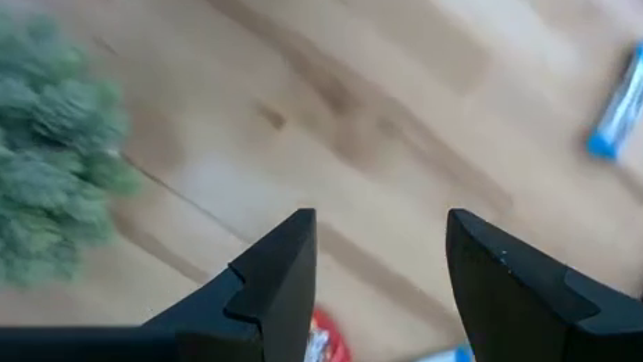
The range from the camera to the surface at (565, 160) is 34.1 centimeters.
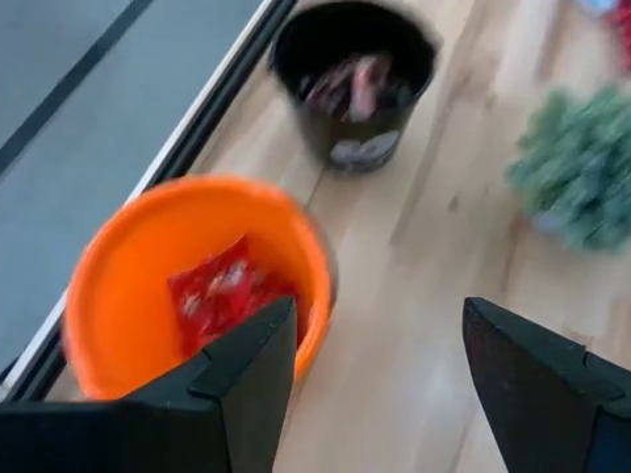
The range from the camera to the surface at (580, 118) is 32.1 centimeters.
